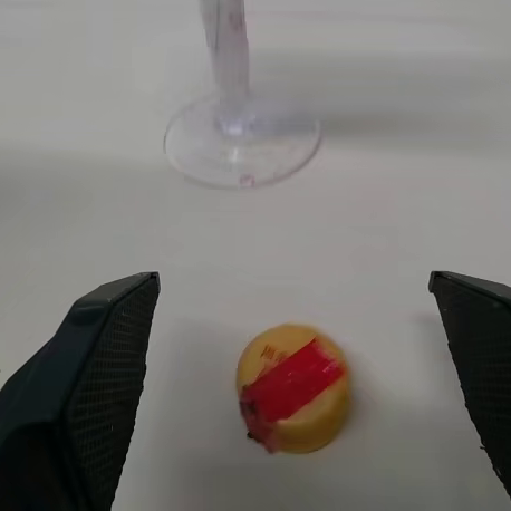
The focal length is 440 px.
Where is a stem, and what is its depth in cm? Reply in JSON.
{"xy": [219, 41], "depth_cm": 16.9}
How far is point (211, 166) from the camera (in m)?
0.20
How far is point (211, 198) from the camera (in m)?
0.19
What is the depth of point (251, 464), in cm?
11.2
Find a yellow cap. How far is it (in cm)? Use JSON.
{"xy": [308, 430], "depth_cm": 11.0}
